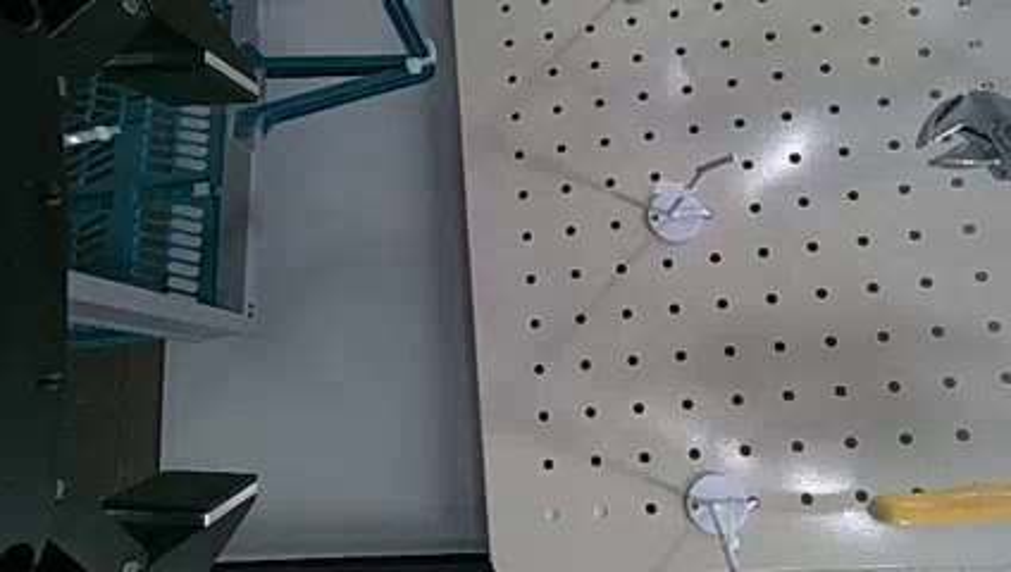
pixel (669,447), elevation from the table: 3 centimetres.
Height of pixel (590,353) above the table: 3 centimetres.
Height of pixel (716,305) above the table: 3 centimetres.
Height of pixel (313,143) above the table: 0 centimetres.
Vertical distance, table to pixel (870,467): 3 centimetres.
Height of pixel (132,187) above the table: 11 centimetres.
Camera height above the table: 36 centimetres.
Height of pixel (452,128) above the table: 0 centimetres.
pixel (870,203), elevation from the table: 3 centimetres.
